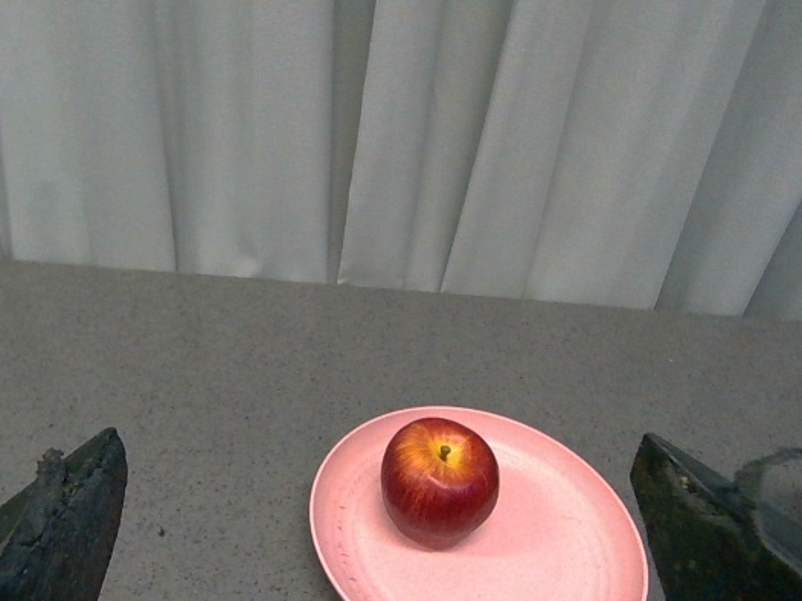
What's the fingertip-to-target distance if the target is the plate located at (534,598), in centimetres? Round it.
35 centimetres.
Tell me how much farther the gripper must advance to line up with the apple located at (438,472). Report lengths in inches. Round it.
9 inches.
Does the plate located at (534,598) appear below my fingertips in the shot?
Yes.
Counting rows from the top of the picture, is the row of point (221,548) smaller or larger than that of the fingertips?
Larger.
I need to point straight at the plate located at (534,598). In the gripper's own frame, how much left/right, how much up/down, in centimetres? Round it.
Right 13 centimetres, down 27 centimetres.
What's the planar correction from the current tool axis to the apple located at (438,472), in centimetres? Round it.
Right 7 centimetres, down 20 centimetres.
